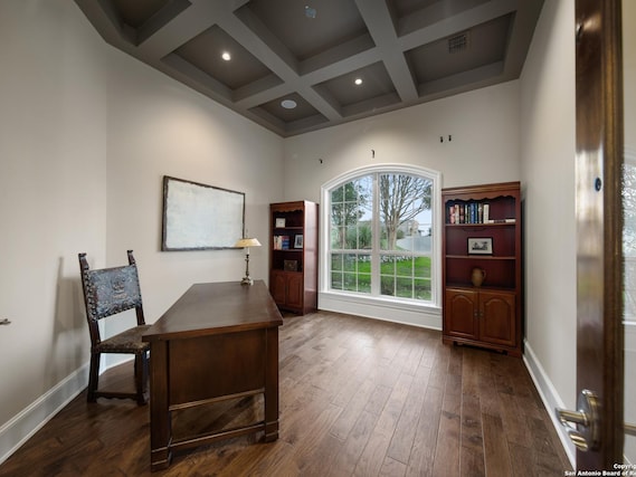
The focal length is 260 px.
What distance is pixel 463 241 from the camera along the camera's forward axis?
3522mm

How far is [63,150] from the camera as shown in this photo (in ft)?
6.22

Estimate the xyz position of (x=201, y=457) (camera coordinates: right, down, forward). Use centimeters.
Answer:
(-70, 131, 149)

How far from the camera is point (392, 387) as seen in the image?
7.58ft

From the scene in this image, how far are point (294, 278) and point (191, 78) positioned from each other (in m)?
3.23

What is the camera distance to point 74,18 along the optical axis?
202cm

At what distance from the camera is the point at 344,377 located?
2.44 m

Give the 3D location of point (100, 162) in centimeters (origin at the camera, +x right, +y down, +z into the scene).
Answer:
(-211, -73, 234)

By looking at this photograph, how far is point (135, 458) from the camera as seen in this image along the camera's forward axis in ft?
4.77

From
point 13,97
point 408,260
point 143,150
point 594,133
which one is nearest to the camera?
point 594,133

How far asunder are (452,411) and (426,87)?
3.79 metres

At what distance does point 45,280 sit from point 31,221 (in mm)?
447

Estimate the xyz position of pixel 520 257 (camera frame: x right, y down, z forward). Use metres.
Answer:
(2.20, 0.21, 2.96)

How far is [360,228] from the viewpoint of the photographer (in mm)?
4468

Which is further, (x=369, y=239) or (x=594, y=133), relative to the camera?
(x=369, y=239)

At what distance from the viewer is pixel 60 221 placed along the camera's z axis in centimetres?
188

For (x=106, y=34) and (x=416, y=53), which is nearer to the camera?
(x=106, y=34)

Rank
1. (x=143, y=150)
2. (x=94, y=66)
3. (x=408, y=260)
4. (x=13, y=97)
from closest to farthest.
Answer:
(x=13, y=97), (x=94, y=66), (x=143, y=150), (x=408, y=260)

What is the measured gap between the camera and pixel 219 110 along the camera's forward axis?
3.74 m

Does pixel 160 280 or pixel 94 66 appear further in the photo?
pixel 160 280

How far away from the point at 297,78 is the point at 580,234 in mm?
3382

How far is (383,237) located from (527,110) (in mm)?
2246

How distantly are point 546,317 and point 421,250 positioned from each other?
1.81 m
